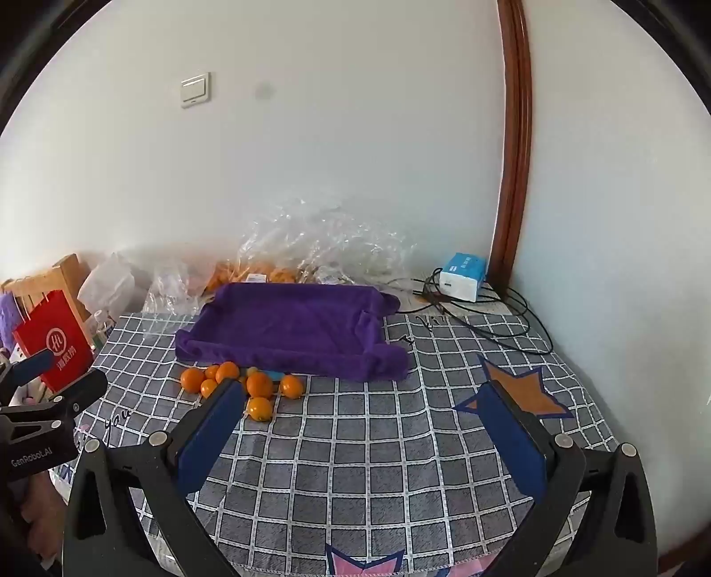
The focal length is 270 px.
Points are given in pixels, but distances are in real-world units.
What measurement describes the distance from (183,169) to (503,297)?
2.950ft

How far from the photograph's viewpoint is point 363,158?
0.58 m

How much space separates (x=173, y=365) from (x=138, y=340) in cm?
16.0

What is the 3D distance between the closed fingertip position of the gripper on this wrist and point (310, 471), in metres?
0.22

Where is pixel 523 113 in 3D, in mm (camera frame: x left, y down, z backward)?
(-399, -465, -464)

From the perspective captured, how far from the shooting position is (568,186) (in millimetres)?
406

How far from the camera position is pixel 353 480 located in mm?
262

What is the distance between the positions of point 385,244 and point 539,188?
405 mm

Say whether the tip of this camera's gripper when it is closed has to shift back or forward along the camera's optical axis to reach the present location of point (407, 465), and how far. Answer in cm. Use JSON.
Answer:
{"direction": "forward", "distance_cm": 14.7}

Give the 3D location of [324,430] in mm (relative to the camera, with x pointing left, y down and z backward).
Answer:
(46, 165, -324)

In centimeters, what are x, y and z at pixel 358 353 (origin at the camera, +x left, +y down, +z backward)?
(0.4, 8.2, -44.1)

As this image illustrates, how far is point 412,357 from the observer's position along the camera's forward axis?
17.00 inches

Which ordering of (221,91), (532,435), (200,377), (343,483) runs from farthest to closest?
(221,91)
(200,377)
(343,483)
(532,435)

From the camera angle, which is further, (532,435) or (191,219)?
(191,219)

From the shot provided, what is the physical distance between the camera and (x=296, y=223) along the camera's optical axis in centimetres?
61.5

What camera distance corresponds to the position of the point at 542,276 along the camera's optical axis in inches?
21.29

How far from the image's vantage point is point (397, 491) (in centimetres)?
25.0

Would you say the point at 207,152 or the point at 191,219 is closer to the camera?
the point at 207,152

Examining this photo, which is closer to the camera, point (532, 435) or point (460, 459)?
point (532, 435)

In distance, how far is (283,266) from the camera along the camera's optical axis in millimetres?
635

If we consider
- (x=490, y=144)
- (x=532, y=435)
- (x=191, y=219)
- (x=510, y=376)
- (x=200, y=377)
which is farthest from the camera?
(x=191, y=219)

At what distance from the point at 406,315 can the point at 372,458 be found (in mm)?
299

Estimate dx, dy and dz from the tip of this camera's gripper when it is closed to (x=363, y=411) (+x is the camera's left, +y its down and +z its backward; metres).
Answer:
(-0.003, 0.110, -0.221)

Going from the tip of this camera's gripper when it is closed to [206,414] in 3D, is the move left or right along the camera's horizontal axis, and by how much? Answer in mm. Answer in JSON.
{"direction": "left", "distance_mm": 53}

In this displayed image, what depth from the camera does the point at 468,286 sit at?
0.56 meters

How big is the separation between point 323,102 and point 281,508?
0.73 meters

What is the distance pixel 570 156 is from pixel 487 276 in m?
0.42
